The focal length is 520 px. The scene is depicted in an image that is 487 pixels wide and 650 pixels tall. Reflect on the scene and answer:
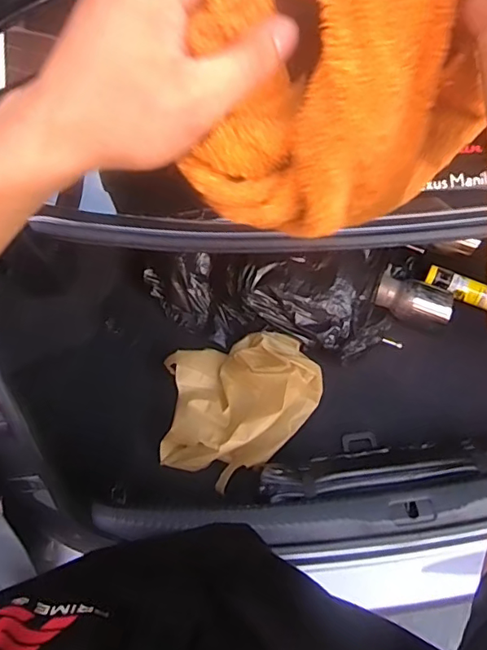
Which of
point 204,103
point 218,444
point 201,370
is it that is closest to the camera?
point 204,103

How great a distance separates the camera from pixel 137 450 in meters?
1.046

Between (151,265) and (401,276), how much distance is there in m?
0.588

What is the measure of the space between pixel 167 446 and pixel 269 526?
0.268m

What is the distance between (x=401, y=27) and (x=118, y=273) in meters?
1.008

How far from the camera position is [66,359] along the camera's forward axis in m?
1.103

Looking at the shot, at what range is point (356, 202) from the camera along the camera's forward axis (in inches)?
11.49

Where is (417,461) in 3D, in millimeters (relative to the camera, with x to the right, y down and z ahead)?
(315, 247, 940)

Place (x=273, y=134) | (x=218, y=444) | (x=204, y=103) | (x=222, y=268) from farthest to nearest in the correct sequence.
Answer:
(x=222, y=268) → (x=218, y=444) → (x=273, y=134) → (x=204, y=103)

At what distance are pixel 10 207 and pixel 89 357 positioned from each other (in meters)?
0.900

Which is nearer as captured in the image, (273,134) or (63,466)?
(273,134)

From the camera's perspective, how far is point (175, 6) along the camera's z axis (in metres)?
0.206

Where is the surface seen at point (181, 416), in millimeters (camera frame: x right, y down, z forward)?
(-117, 173, 978)

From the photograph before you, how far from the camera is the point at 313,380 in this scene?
99.2 cm

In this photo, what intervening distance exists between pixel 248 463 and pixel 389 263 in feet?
1.788

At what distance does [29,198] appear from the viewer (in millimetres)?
251

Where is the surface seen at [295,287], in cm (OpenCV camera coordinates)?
(10.6, -7.6, 106.0)

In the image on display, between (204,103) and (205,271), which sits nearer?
(204,103)

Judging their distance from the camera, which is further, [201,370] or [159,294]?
[159,294]

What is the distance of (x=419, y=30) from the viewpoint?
21.6cm

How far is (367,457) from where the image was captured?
38.53 inches

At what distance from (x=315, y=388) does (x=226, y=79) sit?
2.717 ft

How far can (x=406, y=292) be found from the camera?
114.5 centimetres
